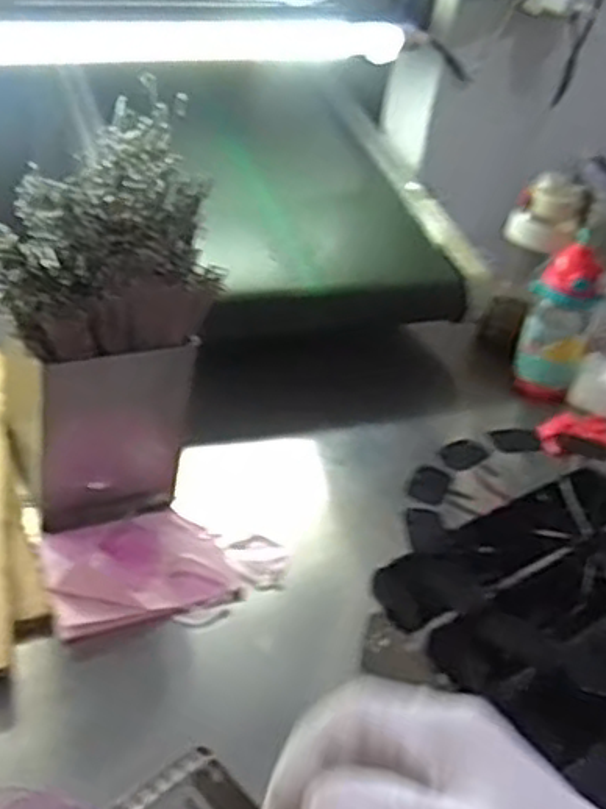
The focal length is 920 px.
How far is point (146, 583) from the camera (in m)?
0.87
